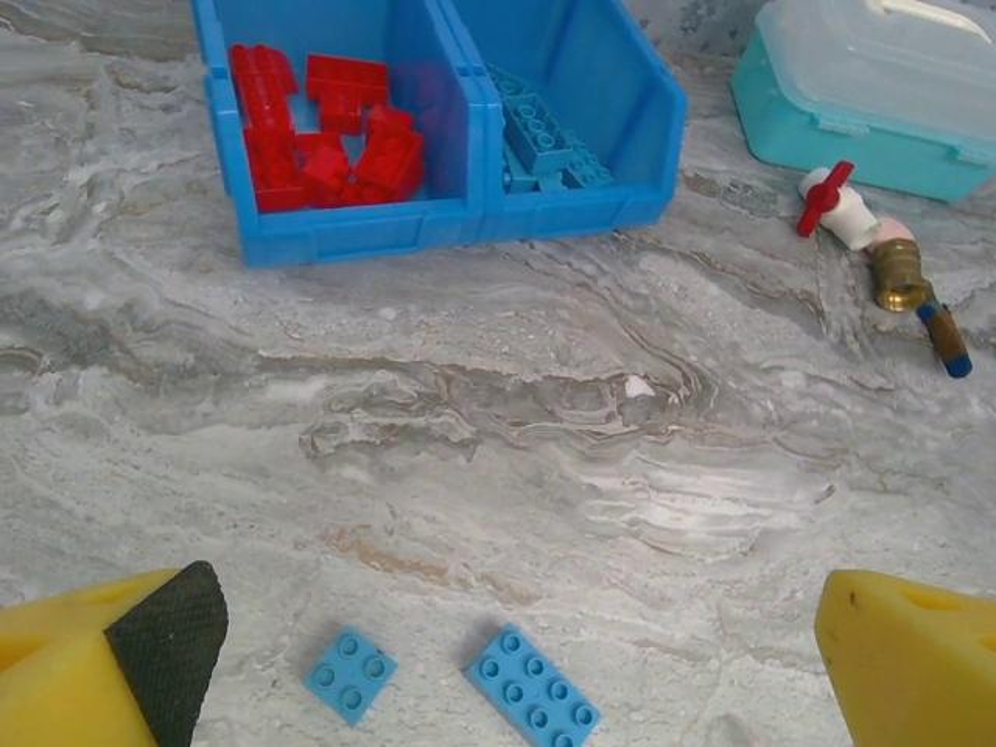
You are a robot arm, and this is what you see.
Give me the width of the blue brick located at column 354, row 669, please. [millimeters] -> 31
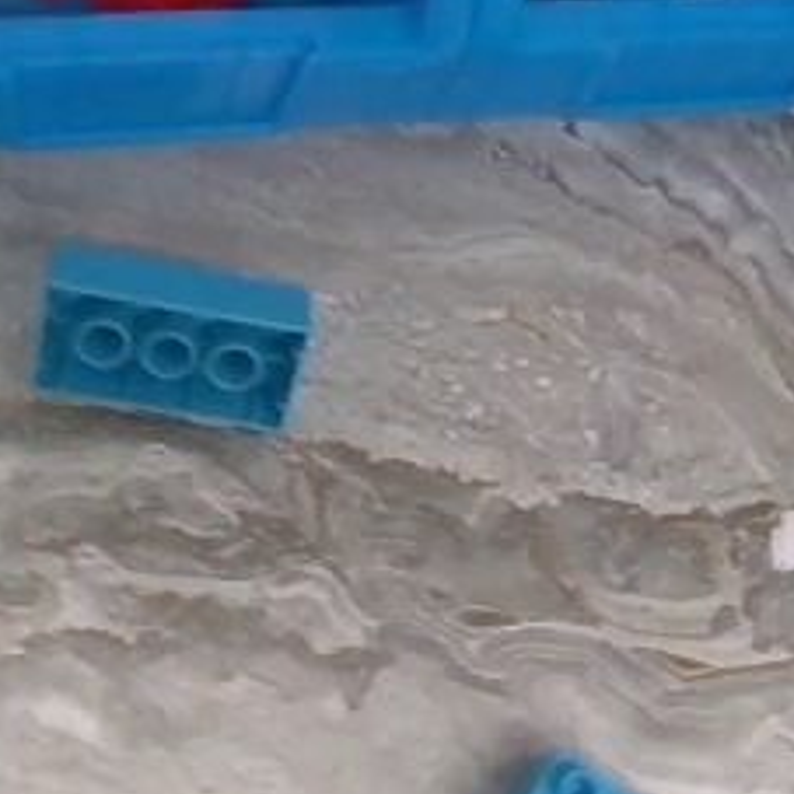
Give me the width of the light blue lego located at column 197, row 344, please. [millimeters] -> 37
